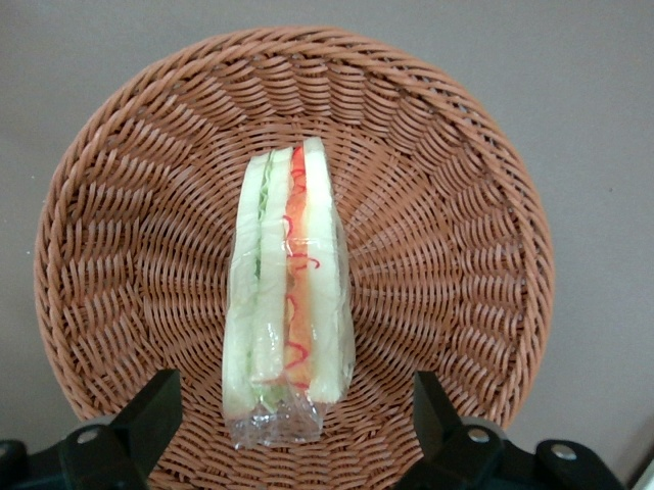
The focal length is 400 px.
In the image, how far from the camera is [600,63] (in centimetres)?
25.6

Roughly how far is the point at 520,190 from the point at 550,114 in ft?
0.291

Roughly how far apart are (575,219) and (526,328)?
102mm

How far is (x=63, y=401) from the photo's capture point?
0.292m

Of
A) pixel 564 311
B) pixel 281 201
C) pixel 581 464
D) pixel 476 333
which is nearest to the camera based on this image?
pixel 581 464

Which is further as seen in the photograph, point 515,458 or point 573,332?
point 573,332

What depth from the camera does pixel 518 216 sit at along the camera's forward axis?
0.689 feet

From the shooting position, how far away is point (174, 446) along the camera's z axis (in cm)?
25.3

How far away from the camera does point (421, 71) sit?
0.661ft

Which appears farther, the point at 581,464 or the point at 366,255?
the point at 366,255

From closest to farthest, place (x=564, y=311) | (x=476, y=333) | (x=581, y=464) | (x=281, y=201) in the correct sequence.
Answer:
(x=581, y=464) → (x=281, y=201) → (x=476, y=333) → (x=564, y=311)

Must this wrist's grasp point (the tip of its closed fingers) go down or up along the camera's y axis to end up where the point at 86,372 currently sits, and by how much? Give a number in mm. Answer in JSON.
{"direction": "down", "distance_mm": 21}

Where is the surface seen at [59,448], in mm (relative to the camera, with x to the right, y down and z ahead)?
(-69, 51, 101)

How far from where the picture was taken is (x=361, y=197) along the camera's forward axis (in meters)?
0.252

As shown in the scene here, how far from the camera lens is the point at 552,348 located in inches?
11.15

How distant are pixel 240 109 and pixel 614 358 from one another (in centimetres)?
31.0

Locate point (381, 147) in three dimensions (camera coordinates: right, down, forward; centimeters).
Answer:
(3.3, -6.5, 25.2)

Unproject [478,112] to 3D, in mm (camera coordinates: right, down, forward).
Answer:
(77, -71, 204)

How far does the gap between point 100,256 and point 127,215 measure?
0.098 feet

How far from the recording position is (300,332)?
0.527 ft

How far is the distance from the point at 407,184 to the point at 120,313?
8.11 inches

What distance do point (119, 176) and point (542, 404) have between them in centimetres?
32.6

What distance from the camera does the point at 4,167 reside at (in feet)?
0.880

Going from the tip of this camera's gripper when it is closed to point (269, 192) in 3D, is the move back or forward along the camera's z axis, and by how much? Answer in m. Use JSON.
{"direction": "forward", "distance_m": 0.034}

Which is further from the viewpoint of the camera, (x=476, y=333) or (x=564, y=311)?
(x=564, y=311)

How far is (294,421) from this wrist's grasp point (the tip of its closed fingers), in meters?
0.017

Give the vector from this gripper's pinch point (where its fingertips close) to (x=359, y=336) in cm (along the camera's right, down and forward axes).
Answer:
(3.2, 0.5, 10.3)
